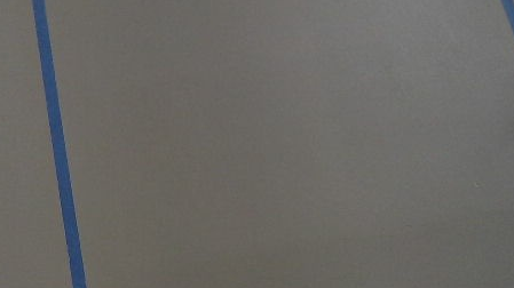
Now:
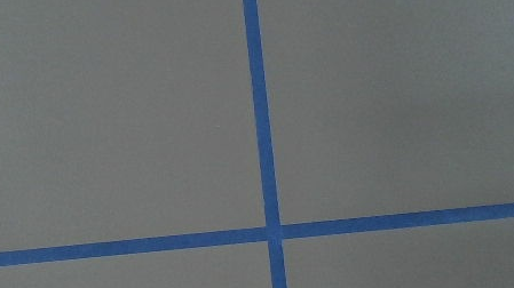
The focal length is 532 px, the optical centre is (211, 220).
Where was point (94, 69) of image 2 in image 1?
out of view
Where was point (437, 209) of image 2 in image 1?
out of view
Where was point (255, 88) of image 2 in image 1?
[72, 258]
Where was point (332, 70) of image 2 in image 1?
[143, 237]
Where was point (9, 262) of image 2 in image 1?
out of view
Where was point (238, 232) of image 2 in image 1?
out of view
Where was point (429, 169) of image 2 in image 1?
out of view
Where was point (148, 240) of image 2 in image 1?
out of view
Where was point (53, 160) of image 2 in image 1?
out of view
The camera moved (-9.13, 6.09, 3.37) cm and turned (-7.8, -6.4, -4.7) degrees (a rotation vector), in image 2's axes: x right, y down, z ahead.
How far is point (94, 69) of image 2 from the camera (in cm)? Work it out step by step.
Same point in image 1: out of view, so can't triangulate
Estimated depth ≈ 38.8 cm
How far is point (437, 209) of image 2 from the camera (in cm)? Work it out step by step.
Same point in image 1: out of view, so can't triangulate
Estimated depth ≈ 36.6 cm
